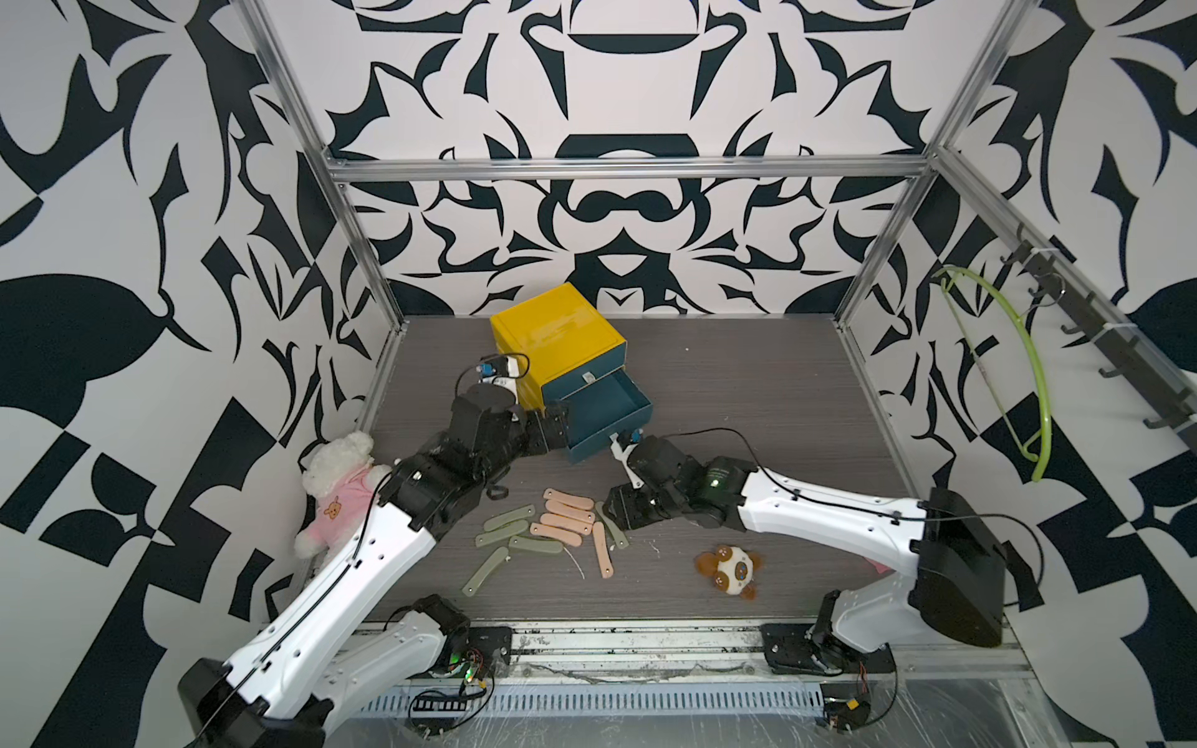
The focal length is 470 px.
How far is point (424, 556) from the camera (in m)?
0.484
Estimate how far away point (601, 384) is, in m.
0.917
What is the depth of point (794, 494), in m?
0.523
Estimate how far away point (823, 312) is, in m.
1.271
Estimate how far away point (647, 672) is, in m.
0.742
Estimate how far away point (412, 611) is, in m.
0.646
